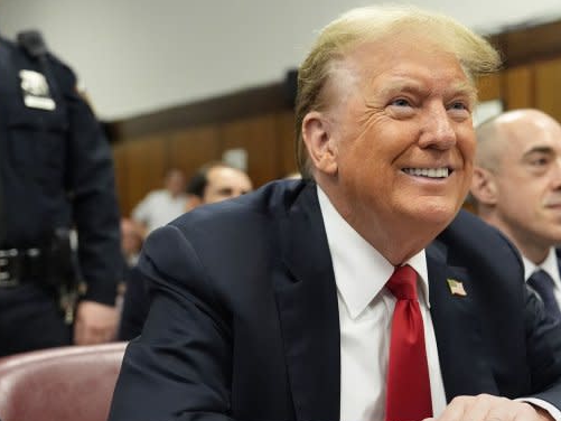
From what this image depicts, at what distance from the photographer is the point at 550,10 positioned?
7876 millimetres

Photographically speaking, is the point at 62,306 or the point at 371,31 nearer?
the point at 371,31

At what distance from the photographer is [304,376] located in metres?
1.51

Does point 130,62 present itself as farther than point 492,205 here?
Yes

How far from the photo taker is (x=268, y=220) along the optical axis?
1656 millimetres

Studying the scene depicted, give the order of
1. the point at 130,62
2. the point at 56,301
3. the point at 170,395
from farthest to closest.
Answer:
the point at 130,62
the point at 56,301
the point at 170,395

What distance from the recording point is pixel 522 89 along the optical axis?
325 inches

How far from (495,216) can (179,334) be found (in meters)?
1.87

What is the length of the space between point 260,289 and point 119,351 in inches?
20.5

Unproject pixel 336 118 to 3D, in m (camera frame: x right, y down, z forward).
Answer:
(0.09, -0.15, 1.64)

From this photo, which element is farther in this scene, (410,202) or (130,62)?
(130,62)

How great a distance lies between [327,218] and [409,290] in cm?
18

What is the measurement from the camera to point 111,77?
1278cm

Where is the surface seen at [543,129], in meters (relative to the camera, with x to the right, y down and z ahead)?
(0.82, -0.25, 3.13)

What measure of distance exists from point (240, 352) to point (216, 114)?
9.93 metres

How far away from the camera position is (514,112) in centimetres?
326

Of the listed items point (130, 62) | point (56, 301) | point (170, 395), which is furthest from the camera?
point (130, 62)

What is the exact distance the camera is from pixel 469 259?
1.75 m

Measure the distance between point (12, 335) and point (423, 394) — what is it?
5.64ft

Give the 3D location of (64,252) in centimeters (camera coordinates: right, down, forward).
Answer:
(-66, 13, 310)

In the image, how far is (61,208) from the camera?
317cm

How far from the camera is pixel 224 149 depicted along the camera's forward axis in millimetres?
11434

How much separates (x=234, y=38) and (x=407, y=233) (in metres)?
9.44
